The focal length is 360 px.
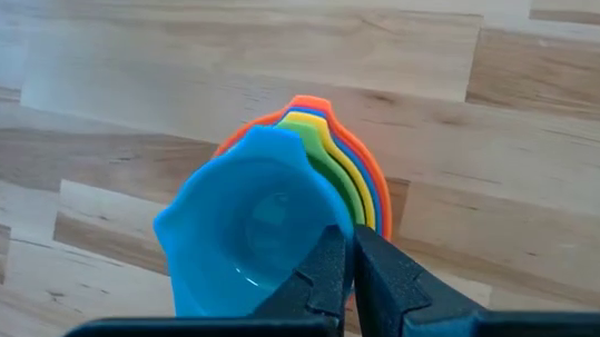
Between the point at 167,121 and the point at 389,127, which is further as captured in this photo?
the point at 167,121

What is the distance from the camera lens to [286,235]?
0.402 ft

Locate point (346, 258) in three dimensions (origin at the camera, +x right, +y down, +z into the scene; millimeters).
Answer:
(11, 22, 85)

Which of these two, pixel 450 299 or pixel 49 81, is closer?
pixel 450 299

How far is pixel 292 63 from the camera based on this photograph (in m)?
0.208

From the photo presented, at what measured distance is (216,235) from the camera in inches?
4.81

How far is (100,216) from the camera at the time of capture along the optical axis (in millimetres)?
246

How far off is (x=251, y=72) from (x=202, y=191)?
0.119m

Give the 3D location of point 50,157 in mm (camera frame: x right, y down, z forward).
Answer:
(-176, -8, 260)

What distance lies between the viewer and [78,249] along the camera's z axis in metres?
0.252

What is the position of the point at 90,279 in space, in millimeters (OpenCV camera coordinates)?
(-143, 76, 248)

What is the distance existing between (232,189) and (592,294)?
0.572ft

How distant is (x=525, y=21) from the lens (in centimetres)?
17.2

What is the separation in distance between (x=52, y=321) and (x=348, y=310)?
8.43 inches

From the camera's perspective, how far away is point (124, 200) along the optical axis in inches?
9.49

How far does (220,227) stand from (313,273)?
0.058m

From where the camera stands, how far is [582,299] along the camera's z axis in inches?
6.39

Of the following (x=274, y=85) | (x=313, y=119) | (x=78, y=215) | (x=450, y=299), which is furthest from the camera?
(x=78, y=215)

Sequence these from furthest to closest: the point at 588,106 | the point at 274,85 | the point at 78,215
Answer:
the point at 78,215 → the point at 274,85 → the point at 588,106

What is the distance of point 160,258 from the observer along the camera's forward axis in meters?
0.232

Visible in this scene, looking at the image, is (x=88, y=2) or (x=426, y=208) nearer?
(x=426, y=208)

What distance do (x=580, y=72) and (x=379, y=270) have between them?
0.162m

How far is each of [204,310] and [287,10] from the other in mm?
168
